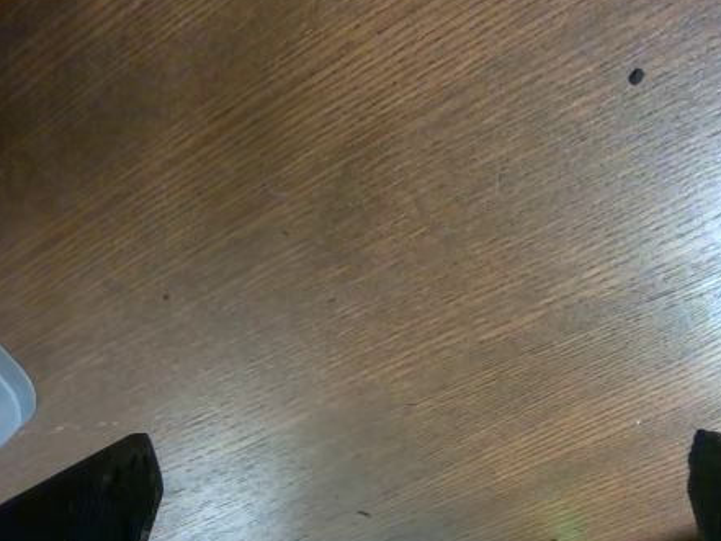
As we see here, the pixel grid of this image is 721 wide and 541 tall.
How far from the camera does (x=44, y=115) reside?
191 millimetres

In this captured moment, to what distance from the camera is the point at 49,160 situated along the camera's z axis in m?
0.196

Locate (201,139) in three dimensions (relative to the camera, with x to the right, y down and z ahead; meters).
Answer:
(-0.053, -0.044, 0.184)

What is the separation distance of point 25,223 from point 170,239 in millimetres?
56

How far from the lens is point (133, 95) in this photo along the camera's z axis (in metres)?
0.183

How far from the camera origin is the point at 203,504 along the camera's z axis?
24.1cm

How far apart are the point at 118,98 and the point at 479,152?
12.1 centimetres

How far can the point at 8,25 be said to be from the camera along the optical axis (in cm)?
18.2

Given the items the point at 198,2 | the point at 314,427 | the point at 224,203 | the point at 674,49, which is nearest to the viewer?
the point at 674,49

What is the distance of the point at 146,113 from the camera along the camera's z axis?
0.605 ft

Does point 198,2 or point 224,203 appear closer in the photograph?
point 198,2

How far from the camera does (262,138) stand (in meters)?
0.180

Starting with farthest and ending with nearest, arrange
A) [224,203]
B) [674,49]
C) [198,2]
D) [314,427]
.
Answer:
1. [314,427]
2. [224,203]
3. [198,2]
4. [674,49]

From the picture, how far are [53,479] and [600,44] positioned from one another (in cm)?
16.8

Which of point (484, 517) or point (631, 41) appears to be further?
point (484, 517)

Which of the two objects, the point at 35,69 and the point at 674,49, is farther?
the point at 35,69

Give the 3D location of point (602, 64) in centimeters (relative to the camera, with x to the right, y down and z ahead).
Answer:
(7.4, -6.3, 15.4)

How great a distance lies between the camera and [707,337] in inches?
6.94

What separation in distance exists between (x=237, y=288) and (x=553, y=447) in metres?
0.136

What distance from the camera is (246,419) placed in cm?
22.1

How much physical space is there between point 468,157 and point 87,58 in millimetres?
129

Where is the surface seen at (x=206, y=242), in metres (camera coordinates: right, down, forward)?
(-0.054, -0.010, 0.197)

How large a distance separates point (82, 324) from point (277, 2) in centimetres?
14.3
